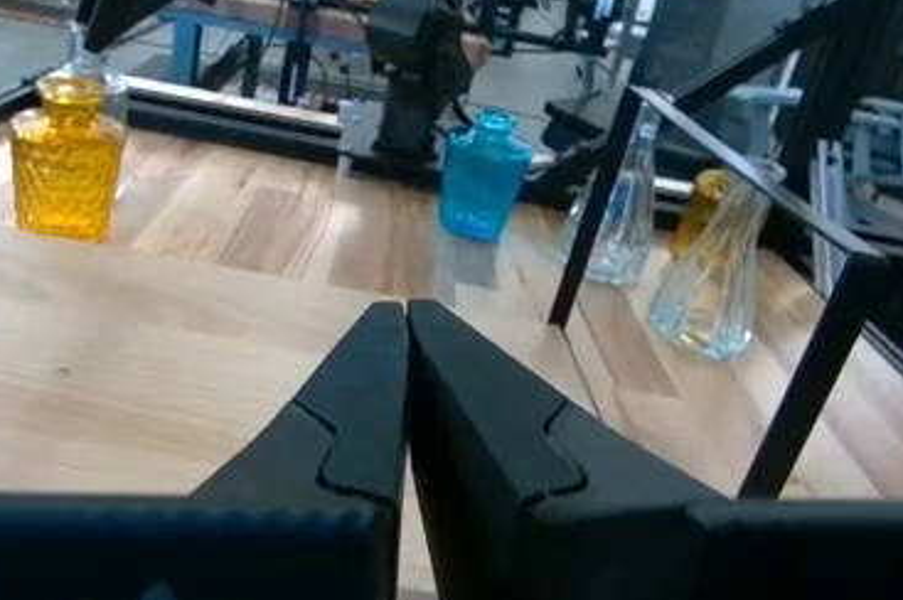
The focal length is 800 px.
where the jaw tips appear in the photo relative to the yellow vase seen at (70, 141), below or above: Below.
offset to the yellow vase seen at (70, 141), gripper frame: Left 18.3 cm, down 8.2 cm and forward 39.1 cm.
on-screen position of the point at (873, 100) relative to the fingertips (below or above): Above.
